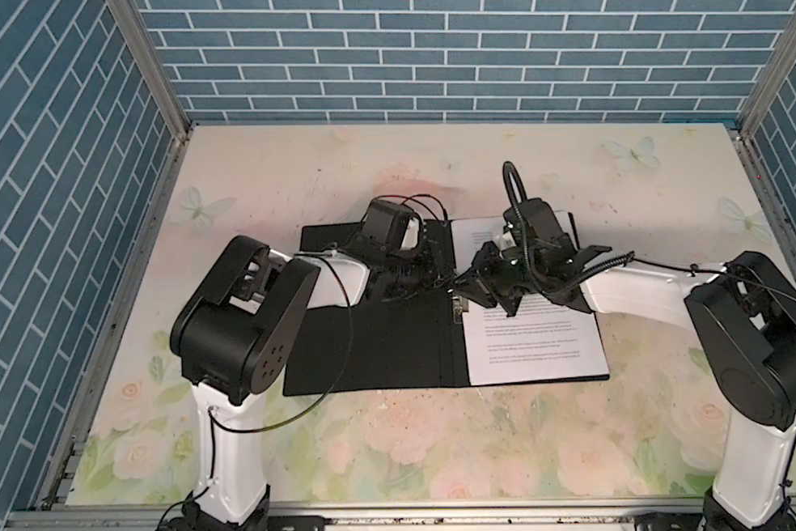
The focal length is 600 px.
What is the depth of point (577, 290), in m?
0.712
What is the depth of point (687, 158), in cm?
121.0
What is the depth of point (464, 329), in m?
0.947
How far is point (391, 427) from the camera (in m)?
0.855
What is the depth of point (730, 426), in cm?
58.4
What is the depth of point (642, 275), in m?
0.641
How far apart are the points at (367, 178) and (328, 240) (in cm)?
15.0
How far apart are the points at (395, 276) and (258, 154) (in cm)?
48.8
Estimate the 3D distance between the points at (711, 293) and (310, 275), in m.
0.365
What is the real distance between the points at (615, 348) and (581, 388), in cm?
9.0
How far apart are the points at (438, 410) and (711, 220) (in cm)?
61.3
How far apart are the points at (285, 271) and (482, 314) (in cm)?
46.9
